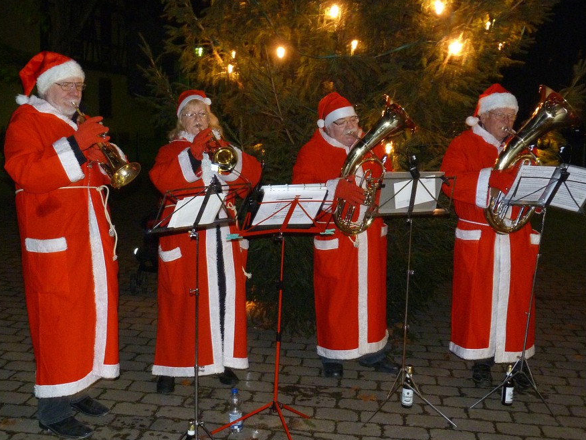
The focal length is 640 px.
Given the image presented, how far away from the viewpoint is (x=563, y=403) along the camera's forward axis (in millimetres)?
4732

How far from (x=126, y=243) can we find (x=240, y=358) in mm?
6118

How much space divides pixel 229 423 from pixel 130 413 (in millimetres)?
773

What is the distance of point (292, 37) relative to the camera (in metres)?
5.69

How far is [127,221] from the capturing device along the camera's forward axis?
12.6 meters

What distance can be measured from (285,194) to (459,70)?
2.45 metres

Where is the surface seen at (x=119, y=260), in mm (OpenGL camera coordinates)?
(-2406, -566, -8930)

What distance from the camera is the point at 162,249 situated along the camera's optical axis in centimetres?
464

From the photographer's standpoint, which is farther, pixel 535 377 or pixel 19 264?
pixel 19 264

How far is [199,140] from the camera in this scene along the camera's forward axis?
13.6 ft

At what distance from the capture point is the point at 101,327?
14.0 ft

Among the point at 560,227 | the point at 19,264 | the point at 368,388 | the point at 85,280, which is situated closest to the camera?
the point at 85,280

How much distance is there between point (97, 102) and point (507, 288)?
3412cm

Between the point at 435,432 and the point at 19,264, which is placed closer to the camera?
the point at 435,432

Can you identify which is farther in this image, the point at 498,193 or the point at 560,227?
the point at 560,227

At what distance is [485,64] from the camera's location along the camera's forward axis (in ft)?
18.3

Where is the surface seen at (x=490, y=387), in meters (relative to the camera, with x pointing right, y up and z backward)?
(1.54, -1.30, -4.99)

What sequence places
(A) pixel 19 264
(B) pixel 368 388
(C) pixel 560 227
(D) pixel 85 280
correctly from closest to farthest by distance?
(D) pixel 85 280 < (B) pixel 368 388 < (A) pixel 19 264 < (C) pixel 560 227

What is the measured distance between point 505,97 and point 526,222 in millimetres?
947

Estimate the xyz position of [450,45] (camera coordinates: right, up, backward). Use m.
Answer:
(1.32, 1.46, -5.40)

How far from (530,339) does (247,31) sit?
3.51m

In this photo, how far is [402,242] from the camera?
6031 mm

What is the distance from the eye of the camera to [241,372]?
5.32 metres
